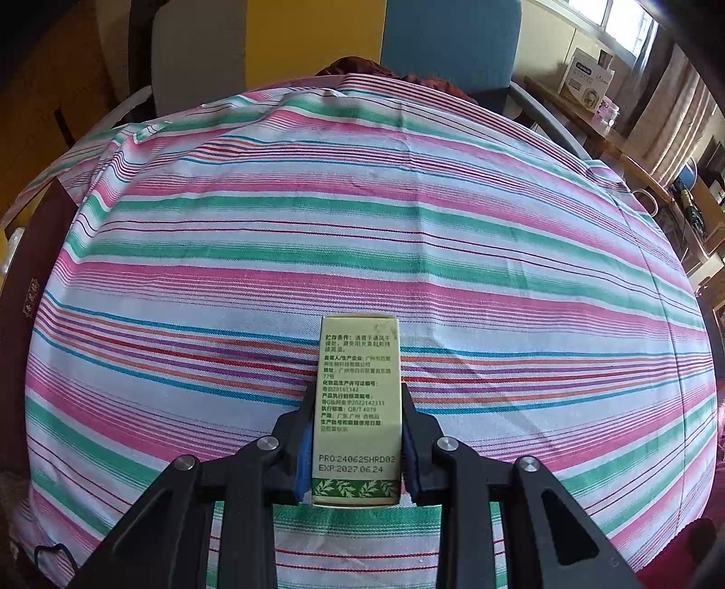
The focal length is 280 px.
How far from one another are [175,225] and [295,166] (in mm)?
102

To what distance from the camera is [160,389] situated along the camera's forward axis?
0.113m

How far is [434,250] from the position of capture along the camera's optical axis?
166 millimetres

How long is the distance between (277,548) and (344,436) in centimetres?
6.8

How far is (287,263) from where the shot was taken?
0.153 meters

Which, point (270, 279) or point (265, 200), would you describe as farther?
point (265, 200)

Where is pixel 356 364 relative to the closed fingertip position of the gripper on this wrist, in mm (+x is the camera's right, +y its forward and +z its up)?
(-1, -29, 19)

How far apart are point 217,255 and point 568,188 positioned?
363 millimetres

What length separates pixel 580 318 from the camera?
154mm

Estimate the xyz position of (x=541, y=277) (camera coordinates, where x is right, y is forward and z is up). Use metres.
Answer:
(0.132, 0.166, 0.028)

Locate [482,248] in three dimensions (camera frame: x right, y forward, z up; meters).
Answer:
(0.086, 0.171, 0.046)

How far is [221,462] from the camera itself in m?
0.071

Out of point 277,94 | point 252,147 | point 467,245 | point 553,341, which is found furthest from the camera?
point 277,94

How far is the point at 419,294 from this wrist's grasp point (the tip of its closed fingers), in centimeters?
6.3

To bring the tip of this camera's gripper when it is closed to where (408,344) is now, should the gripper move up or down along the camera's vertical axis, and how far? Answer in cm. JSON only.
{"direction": "up", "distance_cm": 2.3}

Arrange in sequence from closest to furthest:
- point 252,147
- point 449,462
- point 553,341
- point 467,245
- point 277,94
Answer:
point 449,462 → point 553,341 → point 467,245 → point 252,147 → point 277,94

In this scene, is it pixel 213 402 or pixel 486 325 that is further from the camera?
pixel 486 325

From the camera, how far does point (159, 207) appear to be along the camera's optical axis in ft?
0.546

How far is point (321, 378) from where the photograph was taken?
0.098 metres

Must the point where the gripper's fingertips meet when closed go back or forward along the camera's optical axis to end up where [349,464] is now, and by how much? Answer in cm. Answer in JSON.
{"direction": "back", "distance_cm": 4.5}

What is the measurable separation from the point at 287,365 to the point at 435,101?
12.90 inches

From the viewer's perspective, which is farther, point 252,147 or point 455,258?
point 252,147

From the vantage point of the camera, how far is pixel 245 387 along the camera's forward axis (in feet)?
0.396

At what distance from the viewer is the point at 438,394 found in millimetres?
127

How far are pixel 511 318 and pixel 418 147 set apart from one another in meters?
0.177

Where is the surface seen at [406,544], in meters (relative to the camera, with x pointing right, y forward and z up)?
(0.023, 0.092, -0.102)

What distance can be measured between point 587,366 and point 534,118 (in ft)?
2.139
